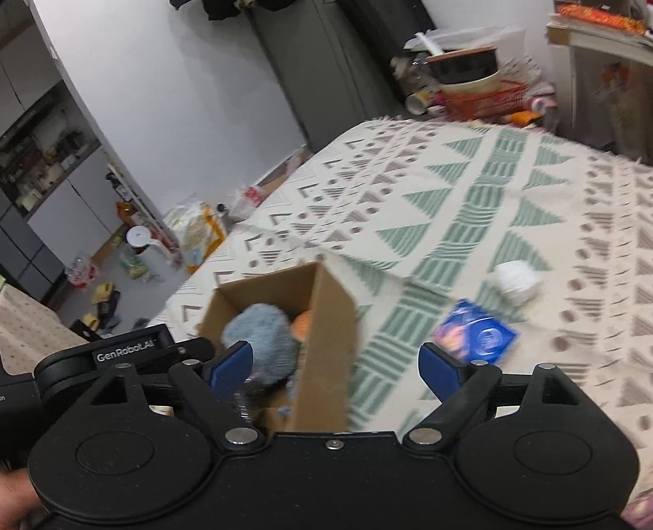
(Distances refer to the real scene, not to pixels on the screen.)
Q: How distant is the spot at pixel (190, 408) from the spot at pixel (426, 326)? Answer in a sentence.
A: In the real scene, the spot at pixel (426, 326) and the spot at pixel (190, 408) are separated by 0.28 m, point to point.
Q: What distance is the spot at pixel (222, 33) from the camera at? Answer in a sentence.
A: From the lens, the spot at pixel (222, 33) is about 1.15 m away.
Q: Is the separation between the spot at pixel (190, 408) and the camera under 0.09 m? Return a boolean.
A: True
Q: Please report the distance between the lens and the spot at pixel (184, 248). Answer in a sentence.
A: Measured from the camera, the spot at pixel (184, 248) is 1.26 m away.
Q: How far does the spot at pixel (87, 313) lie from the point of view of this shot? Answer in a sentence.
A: The spot at pixel (87, 313) sits 1.60 m from the camera.
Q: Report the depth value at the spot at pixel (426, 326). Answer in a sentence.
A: The spot at pixel (426, 326) is at a depth of 0.31 m.
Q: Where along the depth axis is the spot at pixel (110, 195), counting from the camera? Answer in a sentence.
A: From the lens, the spot at pixel (110, 195) is about 1.98 m away.
